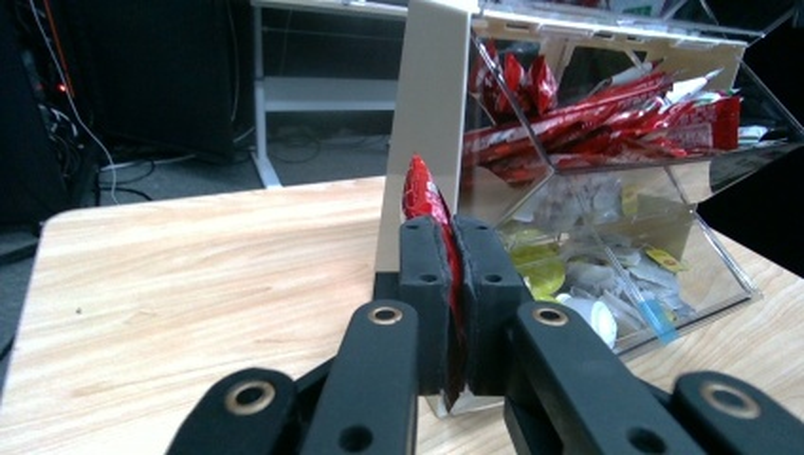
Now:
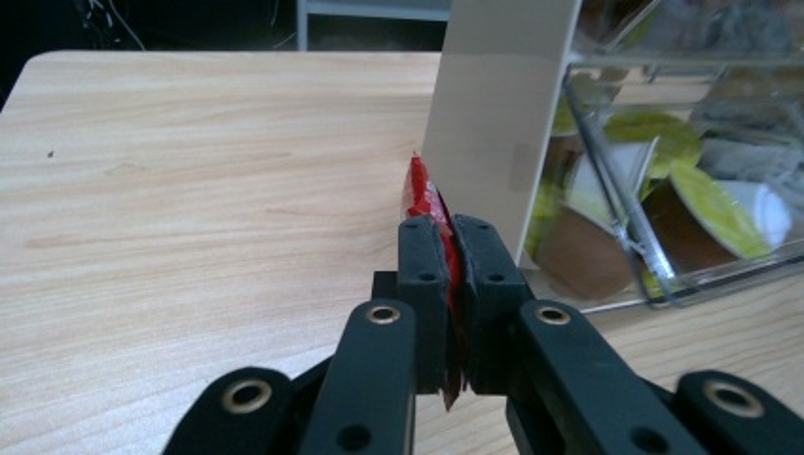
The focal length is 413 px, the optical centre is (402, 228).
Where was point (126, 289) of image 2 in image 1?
[155, 422]
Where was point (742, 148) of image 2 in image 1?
[592, 268]
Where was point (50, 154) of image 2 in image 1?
[78, 311]
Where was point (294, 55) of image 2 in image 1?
[265, 192]
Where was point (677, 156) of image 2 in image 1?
[549, 278]
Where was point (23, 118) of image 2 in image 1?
[51, 280]
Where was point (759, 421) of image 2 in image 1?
on the gripper
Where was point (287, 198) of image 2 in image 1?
[271, 328]
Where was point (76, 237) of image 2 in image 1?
[110, 383]
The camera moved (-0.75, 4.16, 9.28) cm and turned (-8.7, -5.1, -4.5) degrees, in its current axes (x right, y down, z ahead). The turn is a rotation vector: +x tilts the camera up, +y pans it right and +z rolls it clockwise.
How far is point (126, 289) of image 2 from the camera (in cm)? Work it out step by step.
Match in image 1: (155, 422)
Lens distortion: small
Without the rotation = (155, 422) rotated by (8.7, 5.1, 4.5) degrees = (203, 327)
Shift in x = 203 − 126 = 77 px
Pixels from centre = 203 − 402 = -199 px
Depth = (focal length × move right − pixels from centre × move ahead) / shift = (413 × (-0.75) − (-199) × 9.28) / 77 = (-309.75 − (-1846.72)) / 77 = 1536.97 / 77 = 20.0 cm
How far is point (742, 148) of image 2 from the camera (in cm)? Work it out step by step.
Match in image 1: (592, 268)
Lens distortion: small
Without the rotation = (592, 268) rotated by (8.7, 5.1, 4.5) degrees = (636, 222)
Shift in x = 636 − 742 = -106 px
Pixels from centre = 636 − 402 = 234 px
Depth = (focal length × move right − pixels from centre × move ahead) / shift = (413 × (-0.75) − 234 × 9.28) / (-106) = (-309.75 − 2171.52) / (-106) = -2481.27 / (-106) = 23.4 cm
